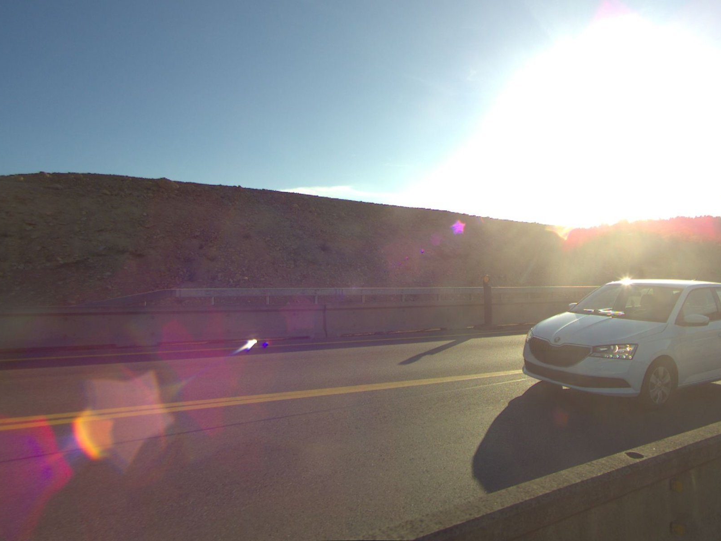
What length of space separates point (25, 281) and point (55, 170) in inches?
300

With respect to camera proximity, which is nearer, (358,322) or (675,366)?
(675,366)

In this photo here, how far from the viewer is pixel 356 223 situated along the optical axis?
20967 mm

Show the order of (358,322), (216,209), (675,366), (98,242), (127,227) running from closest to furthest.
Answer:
(675,366)
(358,322)
(98,242)
(127,227)
(216,209)

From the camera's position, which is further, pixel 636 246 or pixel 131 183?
pixel 636 246

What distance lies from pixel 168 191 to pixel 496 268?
600 inches

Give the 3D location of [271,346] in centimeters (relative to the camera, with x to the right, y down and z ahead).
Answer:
(-176, 145, 882)

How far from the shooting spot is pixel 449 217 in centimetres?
2615

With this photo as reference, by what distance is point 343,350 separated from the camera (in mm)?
8433

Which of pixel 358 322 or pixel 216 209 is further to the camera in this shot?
pixel 216 209

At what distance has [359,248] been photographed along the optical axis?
19.1m

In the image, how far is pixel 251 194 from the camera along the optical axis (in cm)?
2033

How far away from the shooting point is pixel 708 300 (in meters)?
5.71

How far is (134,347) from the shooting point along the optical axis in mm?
8568

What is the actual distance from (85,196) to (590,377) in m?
16.9

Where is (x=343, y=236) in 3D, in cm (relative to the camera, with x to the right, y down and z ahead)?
(-74, -145, 1944)

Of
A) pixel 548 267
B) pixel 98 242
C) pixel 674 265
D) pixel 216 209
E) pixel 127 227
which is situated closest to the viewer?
pixel 98 242

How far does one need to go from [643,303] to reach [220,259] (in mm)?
12716

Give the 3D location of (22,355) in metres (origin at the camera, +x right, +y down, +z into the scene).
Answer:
(-5.71, 1.38, 7.68)

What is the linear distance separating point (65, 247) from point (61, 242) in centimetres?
33

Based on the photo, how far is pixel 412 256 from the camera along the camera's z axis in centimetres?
2010

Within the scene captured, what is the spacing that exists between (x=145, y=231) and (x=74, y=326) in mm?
7426

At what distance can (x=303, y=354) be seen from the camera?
26.4ft
